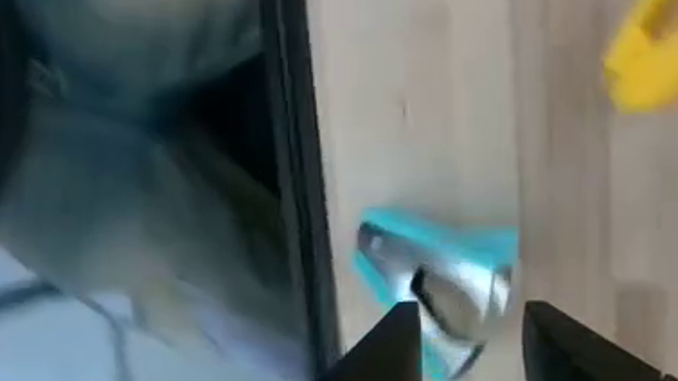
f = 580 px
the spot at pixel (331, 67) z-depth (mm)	196
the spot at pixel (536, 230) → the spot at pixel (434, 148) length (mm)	40
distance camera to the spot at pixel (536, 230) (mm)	158
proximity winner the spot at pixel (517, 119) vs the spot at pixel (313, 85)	spot at pixel (517, 119)
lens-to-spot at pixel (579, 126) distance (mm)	146
